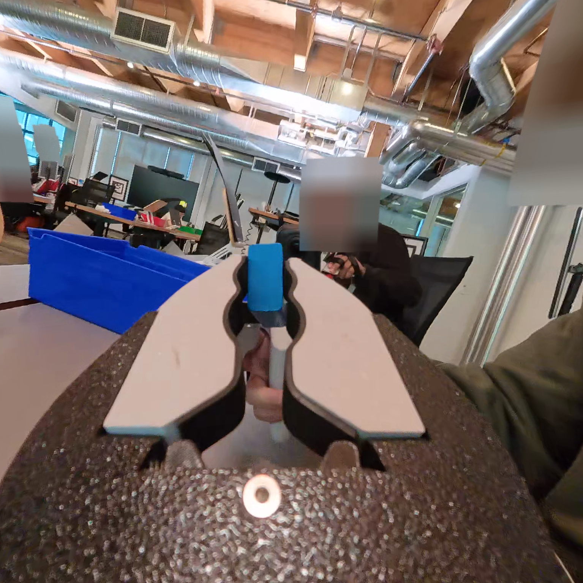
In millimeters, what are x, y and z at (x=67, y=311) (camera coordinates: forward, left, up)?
(410, 323, -29)

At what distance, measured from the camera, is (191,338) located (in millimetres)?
82

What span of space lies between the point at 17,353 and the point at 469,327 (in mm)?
4494

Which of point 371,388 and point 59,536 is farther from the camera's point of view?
point 371,388

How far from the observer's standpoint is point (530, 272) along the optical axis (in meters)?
3.578

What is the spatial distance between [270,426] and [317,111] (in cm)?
411.0

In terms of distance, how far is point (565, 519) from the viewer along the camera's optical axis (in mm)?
288

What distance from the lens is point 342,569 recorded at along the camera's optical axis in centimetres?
4.3

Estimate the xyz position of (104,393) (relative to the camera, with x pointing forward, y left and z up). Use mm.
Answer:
(66, 43, -23)

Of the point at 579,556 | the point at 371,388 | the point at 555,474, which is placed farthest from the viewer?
the point at 555,474

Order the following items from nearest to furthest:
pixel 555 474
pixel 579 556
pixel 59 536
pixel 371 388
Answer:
pixel 59 536 < pixel 371 388 < pixel 579 556 < pixel 555 474

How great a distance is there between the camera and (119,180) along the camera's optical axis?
405.1 centimetres

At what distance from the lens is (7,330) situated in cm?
31.7

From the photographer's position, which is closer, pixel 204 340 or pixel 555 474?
pixel 204 340

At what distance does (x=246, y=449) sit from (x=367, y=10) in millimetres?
4255

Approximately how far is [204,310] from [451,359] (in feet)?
15.081

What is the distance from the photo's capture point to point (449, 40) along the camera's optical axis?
3311mm

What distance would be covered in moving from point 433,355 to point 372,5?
3.918m

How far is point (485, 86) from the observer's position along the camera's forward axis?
9.038ft

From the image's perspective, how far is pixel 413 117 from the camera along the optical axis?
3.563m

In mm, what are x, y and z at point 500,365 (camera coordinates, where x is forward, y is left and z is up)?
(395, -248, -90)
